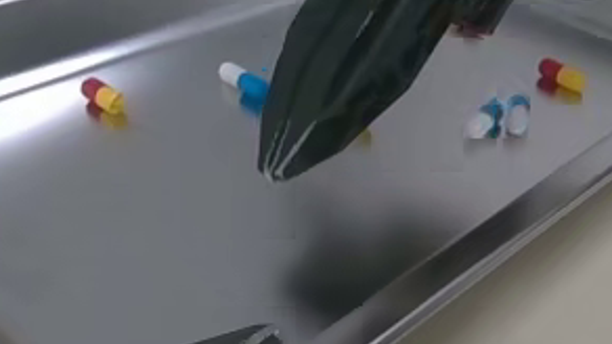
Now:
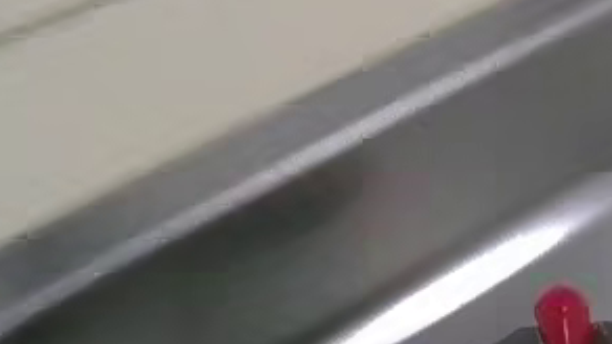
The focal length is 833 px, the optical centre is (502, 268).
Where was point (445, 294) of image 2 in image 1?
[21, 83]
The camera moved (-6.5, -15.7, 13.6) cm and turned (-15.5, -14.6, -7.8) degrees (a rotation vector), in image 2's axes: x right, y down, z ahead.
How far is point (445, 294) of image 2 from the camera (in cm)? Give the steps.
In image 1: (21, 83)
Lens distortion: too large to triangulate
Estimated depth ≈ 13.8 cm
